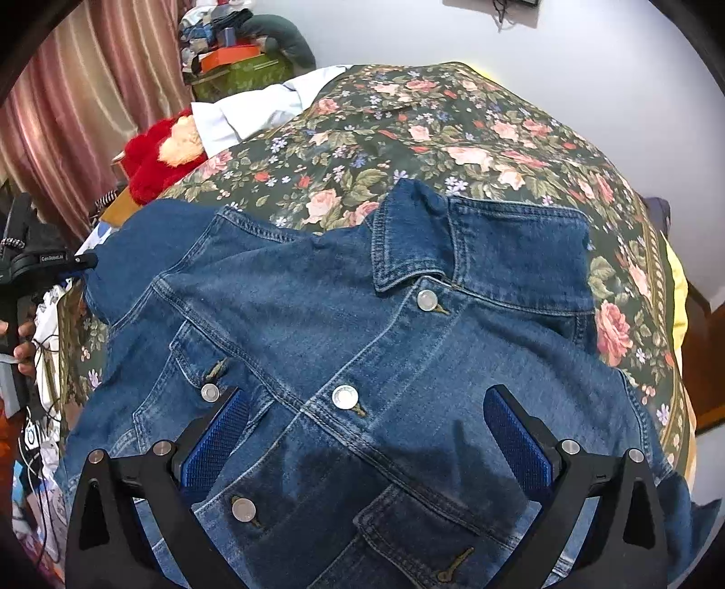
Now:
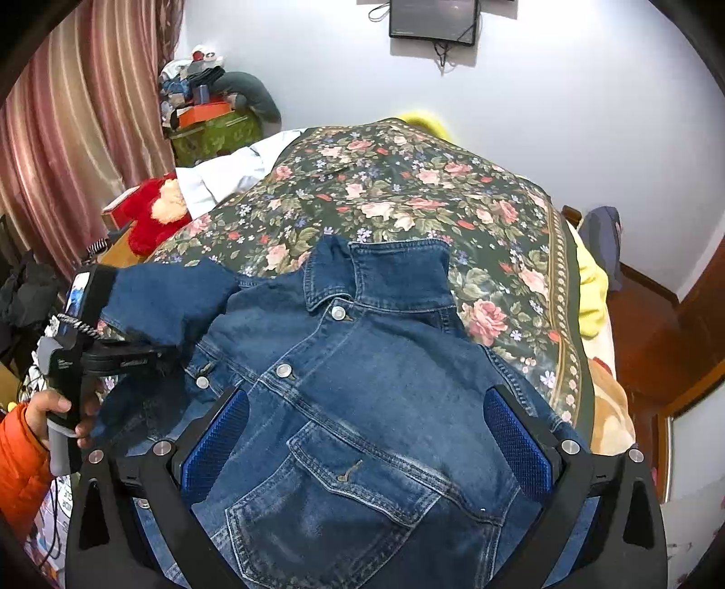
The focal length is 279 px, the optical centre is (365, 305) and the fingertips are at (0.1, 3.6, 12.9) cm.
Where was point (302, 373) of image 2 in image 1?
[376, 404]
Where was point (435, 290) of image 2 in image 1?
[575, 286]
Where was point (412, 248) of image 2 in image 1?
[546, 218]
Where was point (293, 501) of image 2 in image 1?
out of view
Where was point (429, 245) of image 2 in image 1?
[570, 218]
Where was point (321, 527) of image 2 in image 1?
out of view
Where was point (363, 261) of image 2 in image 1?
[467, 224]
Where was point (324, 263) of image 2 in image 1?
[404, 220]
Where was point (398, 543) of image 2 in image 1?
out of view
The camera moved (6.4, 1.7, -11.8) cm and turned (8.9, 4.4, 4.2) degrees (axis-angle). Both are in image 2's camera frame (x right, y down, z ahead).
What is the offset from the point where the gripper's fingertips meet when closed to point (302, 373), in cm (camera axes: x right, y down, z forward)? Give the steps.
In image 1: (376, 404)
Lens distortion: small
With the camera's turn undone = (376, 404) rotated by (-8.9, -4.4, -4.2) degrees = (364, 456)
Parallax in y = 456 − 373 = 83 px
Pixels from centre = 456 − 305 = 151 px
Depth = (focal length × move down − pixels from centre × move ahead) ÷ parallax = (279 × 1.7 − 151 × (-11.8)) ÷ 83 = (474.3 − (-1781.8)) ÷ 83 = 2256.1 ÷ 83 = 27.2 cm
Right of the camera ≈ -6.4 cm
Down from the camera ≈ 6.8 cm
From the fingertips = (right, down, depth) − fingertips = (-6.4, 6.8, 27.2) − (0.1, 3.6, 12.9) = (-6.5, 3.2, 14.3) cm
Between the fingers? no
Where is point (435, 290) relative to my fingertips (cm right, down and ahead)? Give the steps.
In image 1: (575, 286)
Lens distortion: too large to triangulate
Depth ≈ 29.0 cm
Right of the camera ≈ 7.5 cm
Down from the camera ≈ -1.6 cm
From the fingertips = (right, down, depth) − fingertips = (7.5, -1.6, 29.0) − (0.1, 3.6, 12.9) = (7.4, -5.2, 16.1) cm
Between the fingers? no
